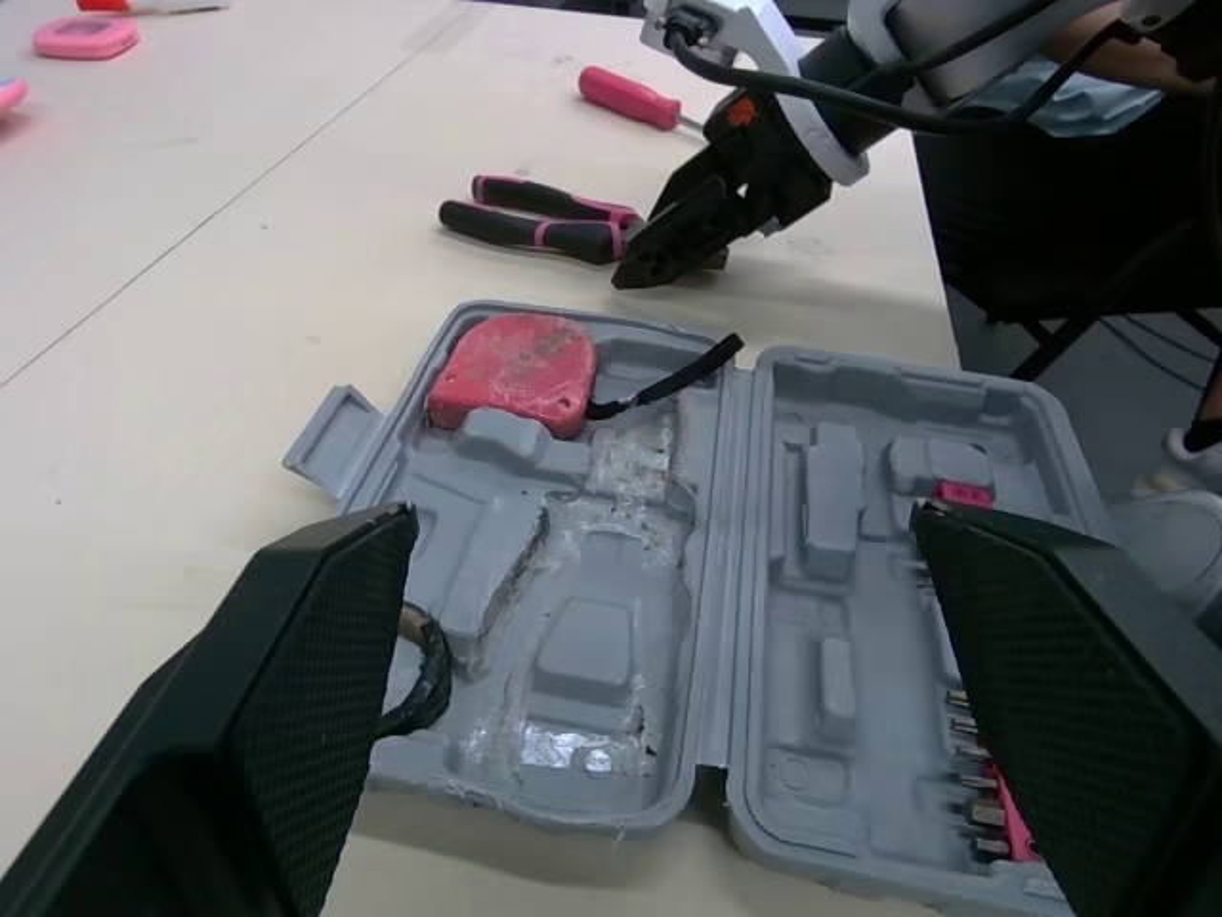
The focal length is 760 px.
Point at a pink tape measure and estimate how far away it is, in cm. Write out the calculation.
Location: (505, 369)
Edge pixels: (444, 366), (595, 378)
Size in the image = sqrt((595 - 444)**2 + (378 - 366)**2) = 151 px
True size ~ 5.9 cm
Depth = focal length * true size / size in the image = 760 * 5.9 / 151 = 29.7 cm
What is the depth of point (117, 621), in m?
0.238
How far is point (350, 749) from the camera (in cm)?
7.9
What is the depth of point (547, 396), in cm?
28.7
